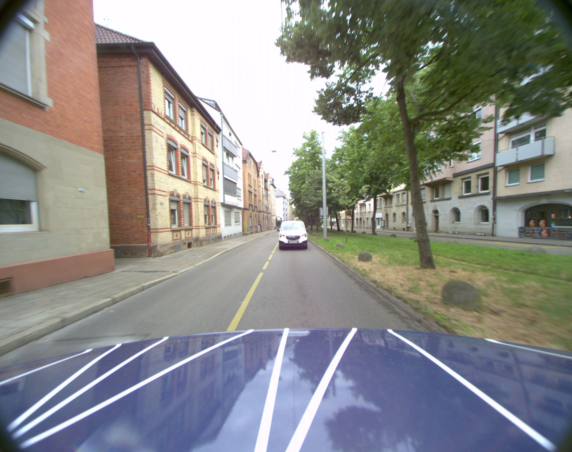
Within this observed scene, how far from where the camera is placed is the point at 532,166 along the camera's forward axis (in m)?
15.4

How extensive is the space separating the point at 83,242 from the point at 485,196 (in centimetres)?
2845

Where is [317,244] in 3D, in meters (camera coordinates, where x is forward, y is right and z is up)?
(14.05, 2.14, -1.14)

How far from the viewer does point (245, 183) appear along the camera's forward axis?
97.4 ft

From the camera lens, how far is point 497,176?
17.8 meters

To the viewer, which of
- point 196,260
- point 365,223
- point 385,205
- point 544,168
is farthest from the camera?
point 365,223

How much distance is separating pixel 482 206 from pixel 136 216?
92.8 feet

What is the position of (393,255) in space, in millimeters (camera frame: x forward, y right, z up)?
(8252, 4377, -1101)

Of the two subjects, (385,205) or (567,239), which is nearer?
(567,239)

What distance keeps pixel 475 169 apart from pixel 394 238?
12926 millimetres

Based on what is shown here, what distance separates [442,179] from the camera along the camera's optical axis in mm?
23811

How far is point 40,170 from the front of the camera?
5.18 meters

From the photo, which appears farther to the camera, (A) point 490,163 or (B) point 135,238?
(A) point 490,163

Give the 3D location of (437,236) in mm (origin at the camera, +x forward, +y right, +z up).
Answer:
(21644, 16251, -847)

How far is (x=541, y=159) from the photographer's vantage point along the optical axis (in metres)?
14.7

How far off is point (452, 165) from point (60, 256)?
31.2 m

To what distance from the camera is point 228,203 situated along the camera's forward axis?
64.8ft

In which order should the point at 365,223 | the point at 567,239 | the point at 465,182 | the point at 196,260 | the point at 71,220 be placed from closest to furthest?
1. the point at 71,220
2. the point at 196,260
3. the point at 567,239
4. the point at 465,182
5. the point at 365,223

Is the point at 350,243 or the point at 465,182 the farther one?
the point at 465,182

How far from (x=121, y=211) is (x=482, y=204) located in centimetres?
2874

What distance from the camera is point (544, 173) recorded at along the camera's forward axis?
1466 centimetres

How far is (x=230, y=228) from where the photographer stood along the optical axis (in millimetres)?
21550

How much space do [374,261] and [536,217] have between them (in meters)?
17.9
